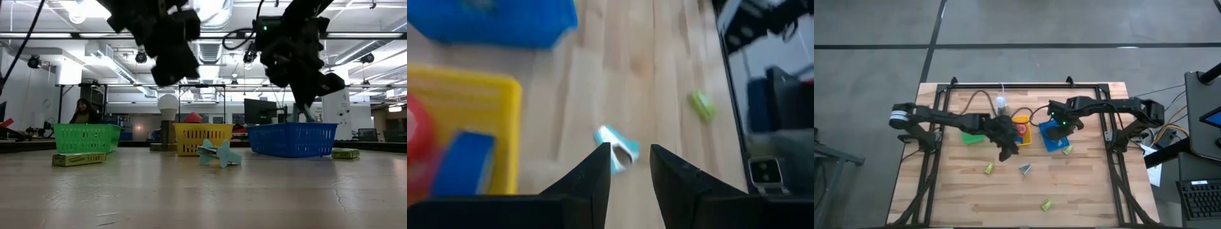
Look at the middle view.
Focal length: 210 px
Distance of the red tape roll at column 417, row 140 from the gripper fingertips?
approximately 143 millimetres
